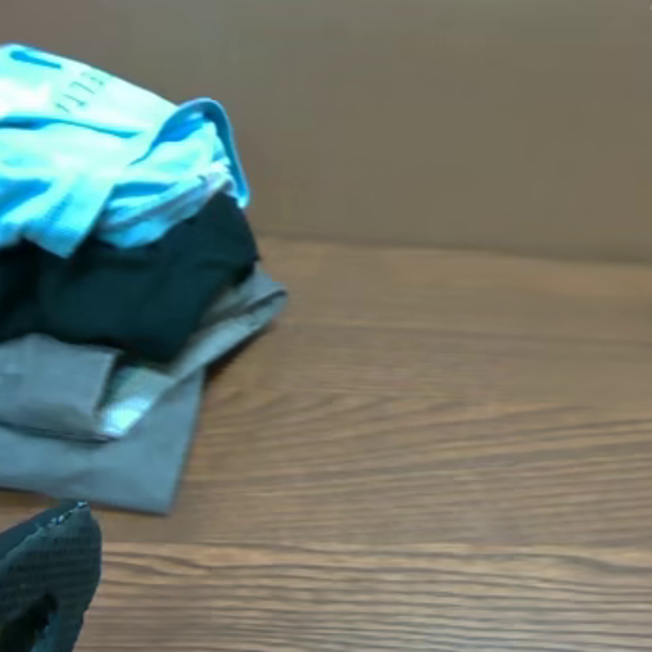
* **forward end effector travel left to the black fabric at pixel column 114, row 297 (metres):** 0.212
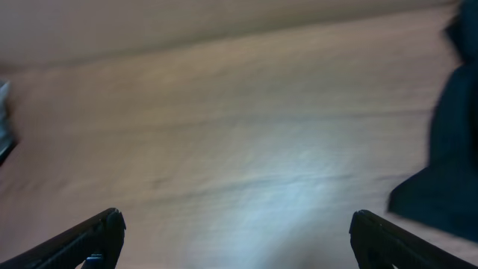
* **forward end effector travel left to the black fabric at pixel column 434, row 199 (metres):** 0.149
